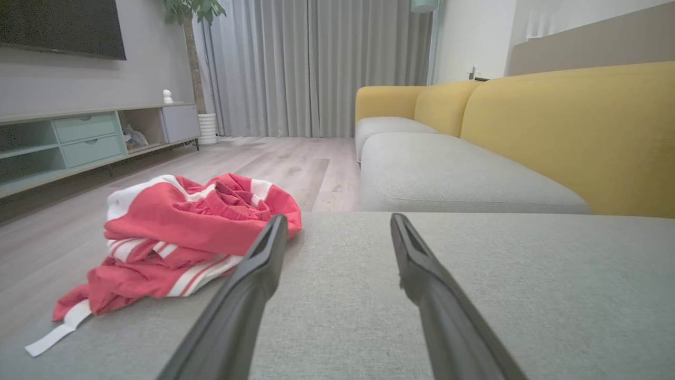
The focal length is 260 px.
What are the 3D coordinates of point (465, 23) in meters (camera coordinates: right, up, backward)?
(1.136, 1.593, -2.236)

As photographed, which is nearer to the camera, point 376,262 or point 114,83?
point 376,262

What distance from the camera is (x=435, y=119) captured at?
2.029 metres

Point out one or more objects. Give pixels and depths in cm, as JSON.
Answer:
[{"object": "low cabinet", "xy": [79, 142], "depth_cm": 152.8}]

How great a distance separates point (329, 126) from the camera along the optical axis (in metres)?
3.710

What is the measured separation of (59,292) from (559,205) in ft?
4.844

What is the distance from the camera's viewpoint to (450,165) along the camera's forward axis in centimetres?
77.9

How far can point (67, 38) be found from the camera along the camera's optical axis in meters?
1.617

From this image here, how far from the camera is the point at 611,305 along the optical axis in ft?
0.772

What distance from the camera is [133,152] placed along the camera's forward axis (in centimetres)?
195.1

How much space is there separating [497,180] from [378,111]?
7.639 ft

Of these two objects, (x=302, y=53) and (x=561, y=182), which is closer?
(x=561, y=182)

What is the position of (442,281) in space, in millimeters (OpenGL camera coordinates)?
(27, -21, -68)

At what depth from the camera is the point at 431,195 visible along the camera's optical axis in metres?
0.639

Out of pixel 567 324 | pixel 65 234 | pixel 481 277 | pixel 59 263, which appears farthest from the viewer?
pixel 65 234

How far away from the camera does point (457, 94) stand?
1666 mm

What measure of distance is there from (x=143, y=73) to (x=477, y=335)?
3277 millimetres

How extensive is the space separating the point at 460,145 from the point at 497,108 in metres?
0.285
